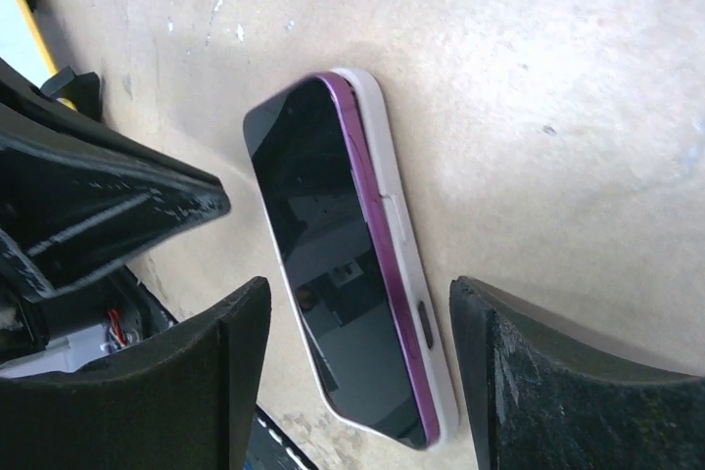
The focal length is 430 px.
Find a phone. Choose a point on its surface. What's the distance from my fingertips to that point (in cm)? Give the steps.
Where the fingertips would meet: at (360, 285), depth ≈ 15.0 cm
Phone: at (361, 298), depth ≈ 16.4 cm
Ahead = object depth − fingertip depth = 16.4 − 15.0 = 1.4 cm
Right of the fingertips ≈ 0.0 cm
Down from the fingertips ≈ 0.6 cm
Total distance = √(ahead² + right² + down²) = √(1.4² + 0.0² + 0.6²) = 1.5 cm
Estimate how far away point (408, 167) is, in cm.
15.4
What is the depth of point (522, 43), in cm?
11.7
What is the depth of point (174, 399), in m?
0.075
